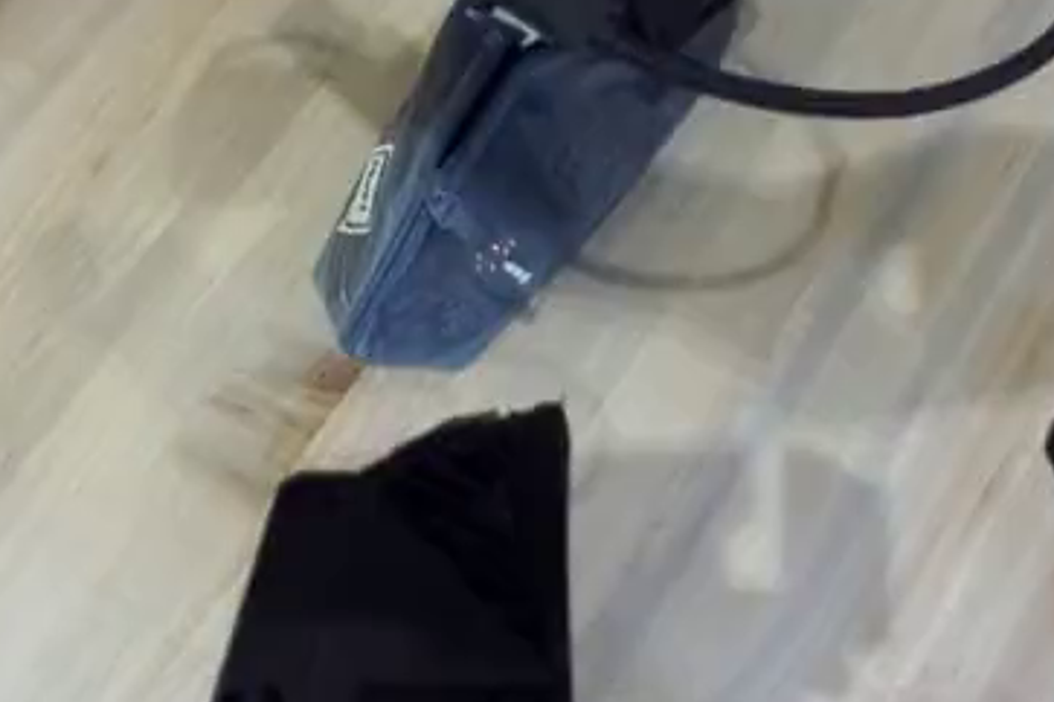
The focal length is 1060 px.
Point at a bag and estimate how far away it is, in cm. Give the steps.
Location: (532, 126)
Edges: (378, 145), (574, 254)
Apparent size = sqrt((574 - 378)^2 + (254 - 145)^2) = 224 px
Physical size ≈ 8.9 cm
Depth = focal length * physical size / apparent size = 1060 * 8.9 / 224 = 42.1 cm
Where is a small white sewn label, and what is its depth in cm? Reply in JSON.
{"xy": [358, 221], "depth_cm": 40.0}
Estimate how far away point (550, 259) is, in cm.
42.9
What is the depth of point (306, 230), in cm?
45.5
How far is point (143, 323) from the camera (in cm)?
44.4
